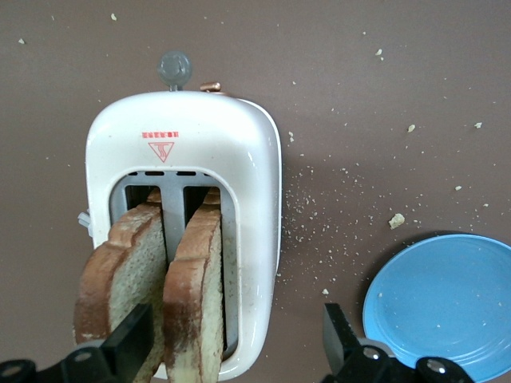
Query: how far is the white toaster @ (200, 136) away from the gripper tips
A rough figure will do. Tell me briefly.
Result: It measures 11 centimeters.
